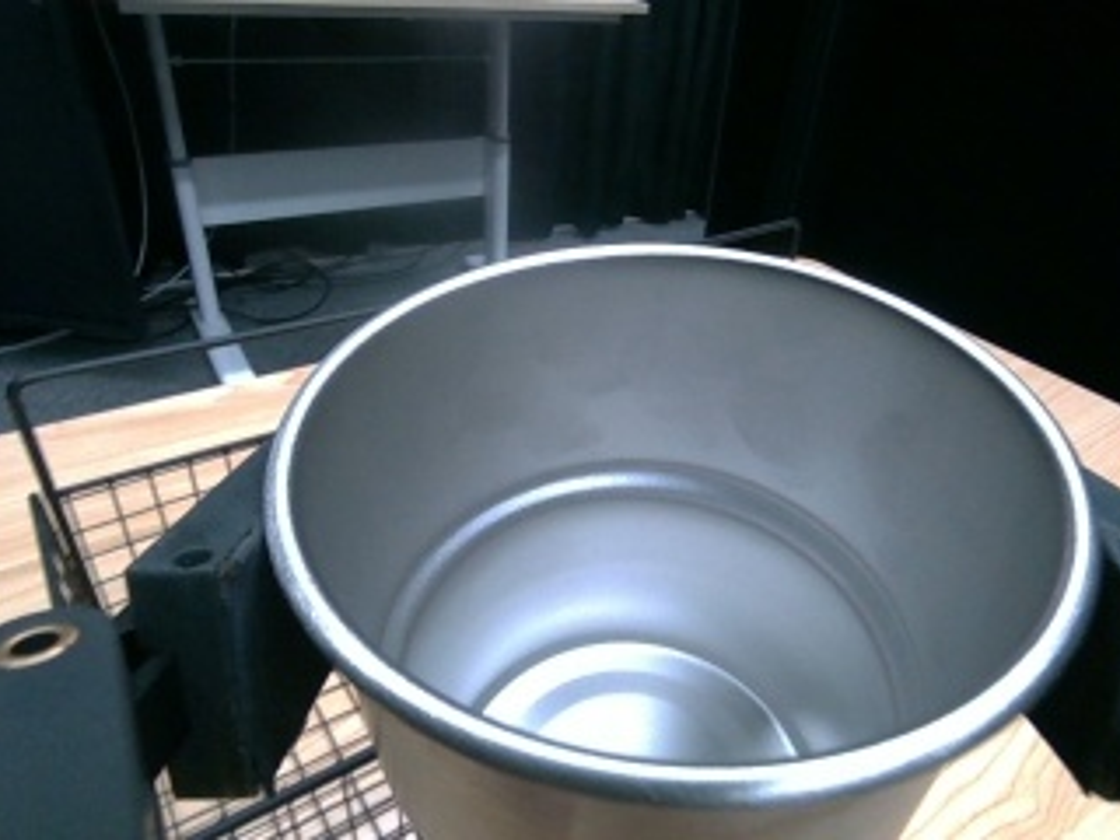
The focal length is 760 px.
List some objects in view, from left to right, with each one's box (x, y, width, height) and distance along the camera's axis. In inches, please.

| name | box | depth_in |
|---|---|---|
| white metal desk | [119, 0, 529, 340] | 63.2 |
| black cable | [228, 252, 104, 74] | 79.6 |

